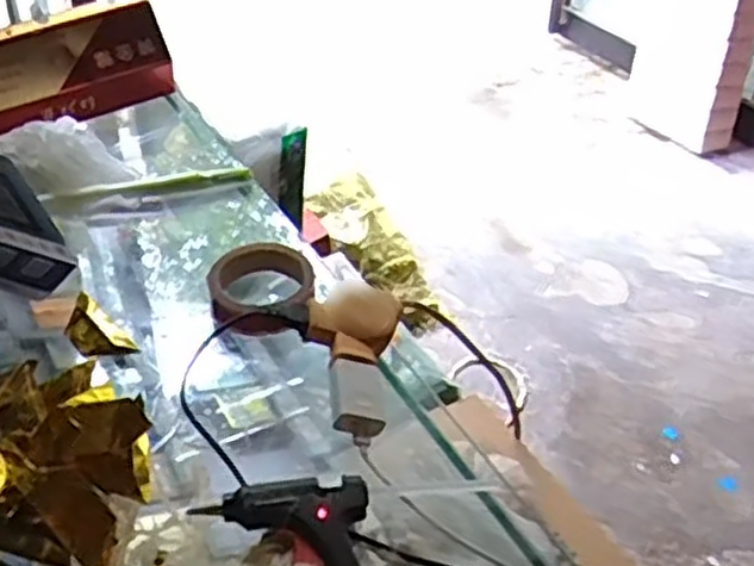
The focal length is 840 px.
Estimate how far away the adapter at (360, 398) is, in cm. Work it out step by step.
Opposite edges: (356, 359), (356, 438)
Physical size ≈ 6.2 cm
Size in pixels = 438 - 359 = 79 px
Depth = focal length · physical size / size in pixels = 840 · 6.2 / 79 = 65.9 cm
